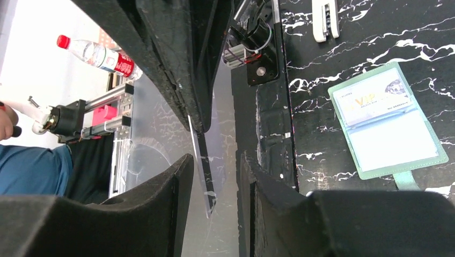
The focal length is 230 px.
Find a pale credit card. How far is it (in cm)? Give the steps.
Location: (376, 96)
Endpoints: (364, 79), (378, 115)
Size in pixels = √((378 - 364)² + (115 - 79)²) = 39 px
Actual size ≈ 6.1 cm
Depth = focal length · actual size / size in pixels = 230 · 6.1 / 39 = 36.0 cm
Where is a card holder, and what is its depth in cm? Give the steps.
Location: (394, 144)
Endpoints: (368, 72), (405, 170)
Size in pixels = √((405 - 368)² + (170 - 72)²) = 105 px
Actual size ≈ 15.6 cm
Depth = focal length · actual size / size in pixels = 230 · 15.6 / 105 = 34.2 cm
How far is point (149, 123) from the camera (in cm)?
67.2
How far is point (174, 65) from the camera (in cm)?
10.5
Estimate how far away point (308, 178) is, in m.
0.392
